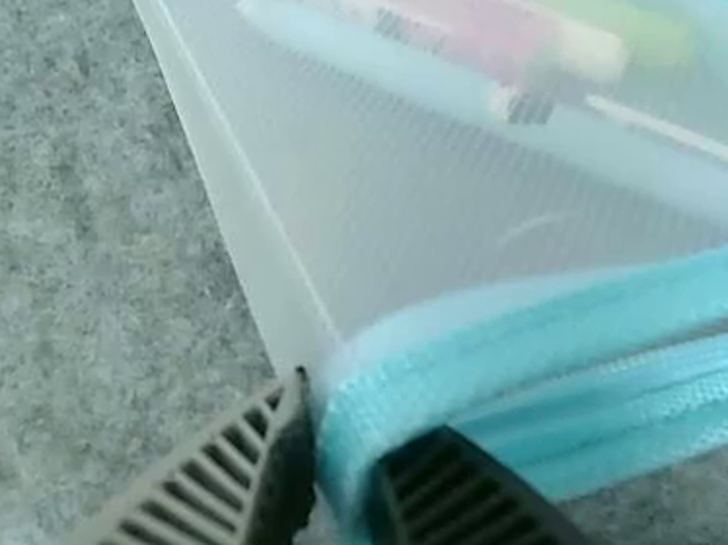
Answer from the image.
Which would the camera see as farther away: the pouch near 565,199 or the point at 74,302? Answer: the point at 74,302
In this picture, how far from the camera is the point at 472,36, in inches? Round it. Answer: approx. 9in
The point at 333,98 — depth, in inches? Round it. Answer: approx. 8in
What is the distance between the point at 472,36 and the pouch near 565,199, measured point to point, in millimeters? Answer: approx. 54mm
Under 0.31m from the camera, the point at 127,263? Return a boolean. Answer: true
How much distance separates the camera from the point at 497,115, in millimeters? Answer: approx. 203mm
